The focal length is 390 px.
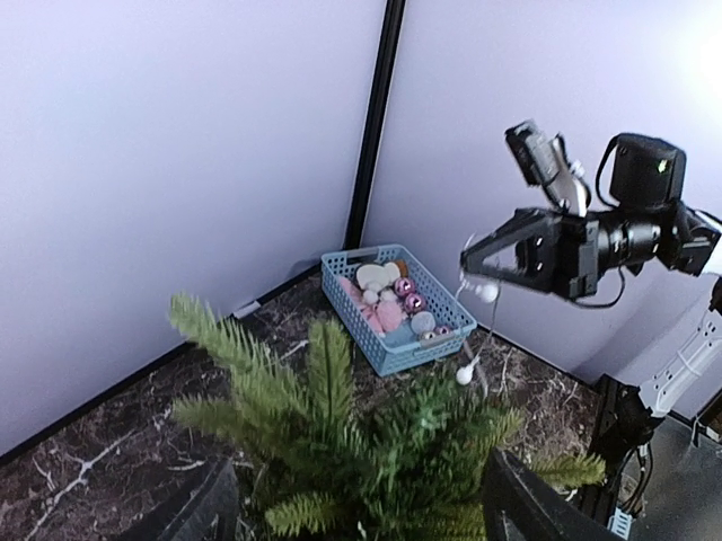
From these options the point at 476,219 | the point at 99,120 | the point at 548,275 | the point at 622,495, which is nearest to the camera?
the point at 548,275

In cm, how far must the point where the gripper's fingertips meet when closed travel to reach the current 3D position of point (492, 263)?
24.9

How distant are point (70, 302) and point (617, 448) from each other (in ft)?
3.02

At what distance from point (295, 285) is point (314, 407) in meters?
0.69

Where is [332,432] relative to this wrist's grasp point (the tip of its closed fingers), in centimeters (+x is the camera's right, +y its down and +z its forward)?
(-1.2, 2.4, 8.4)

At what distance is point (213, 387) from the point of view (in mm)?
601

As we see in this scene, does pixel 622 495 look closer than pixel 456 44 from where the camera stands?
Yes

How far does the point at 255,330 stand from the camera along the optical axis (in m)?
0.73

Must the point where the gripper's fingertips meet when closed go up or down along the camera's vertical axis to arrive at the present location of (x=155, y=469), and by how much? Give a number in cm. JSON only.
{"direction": "down", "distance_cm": 23.1}

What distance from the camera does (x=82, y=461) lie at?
431 millimetres

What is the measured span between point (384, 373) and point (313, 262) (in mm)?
378

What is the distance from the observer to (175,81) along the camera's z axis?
44.3 centimetres

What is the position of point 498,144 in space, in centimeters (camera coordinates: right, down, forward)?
(29.7, -25.7, 71.8)

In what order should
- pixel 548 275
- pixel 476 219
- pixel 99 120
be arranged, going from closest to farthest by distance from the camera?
1. pixel 548 275
2. pixel 99 120
3. pixel 476 219

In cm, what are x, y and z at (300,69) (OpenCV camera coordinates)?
(-9.0, -35.7, 61.6)

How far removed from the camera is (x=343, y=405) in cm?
18.3

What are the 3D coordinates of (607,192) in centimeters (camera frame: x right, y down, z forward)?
(48.5, -15.1, 61.4)

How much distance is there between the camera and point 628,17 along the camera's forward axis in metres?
0.45

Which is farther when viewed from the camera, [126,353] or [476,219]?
[476,219]

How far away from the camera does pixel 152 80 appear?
41.5 cm

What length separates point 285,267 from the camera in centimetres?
86.6

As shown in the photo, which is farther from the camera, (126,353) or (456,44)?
(456,44)

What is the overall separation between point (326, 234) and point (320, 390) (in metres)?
0.78

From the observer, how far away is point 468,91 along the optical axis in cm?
70.9

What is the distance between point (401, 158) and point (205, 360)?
0.61m

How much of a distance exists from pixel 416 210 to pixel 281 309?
1.279ft

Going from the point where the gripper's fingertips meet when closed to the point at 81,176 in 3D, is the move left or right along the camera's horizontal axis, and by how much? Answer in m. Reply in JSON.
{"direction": "left", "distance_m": 0.343}
